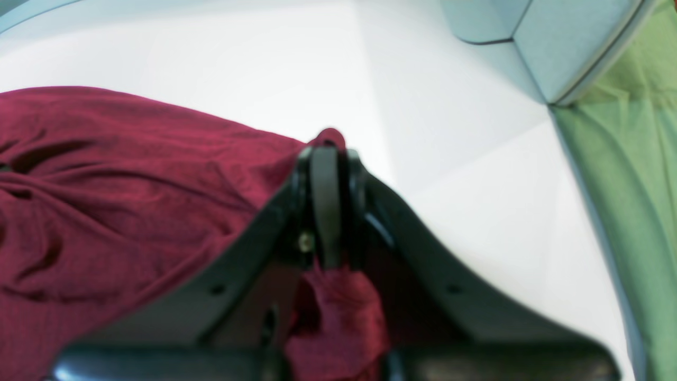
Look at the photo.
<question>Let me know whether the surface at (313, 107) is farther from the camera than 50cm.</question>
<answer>no</answer>
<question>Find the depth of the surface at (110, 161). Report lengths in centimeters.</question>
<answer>27.7cm</answer>
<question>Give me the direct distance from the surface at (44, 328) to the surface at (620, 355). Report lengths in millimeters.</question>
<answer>420mm</answer>
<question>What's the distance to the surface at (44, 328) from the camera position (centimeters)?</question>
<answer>21.1cm</answer>
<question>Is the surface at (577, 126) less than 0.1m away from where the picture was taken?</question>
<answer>no</answer>
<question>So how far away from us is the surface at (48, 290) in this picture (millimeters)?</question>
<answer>217mm</answer>
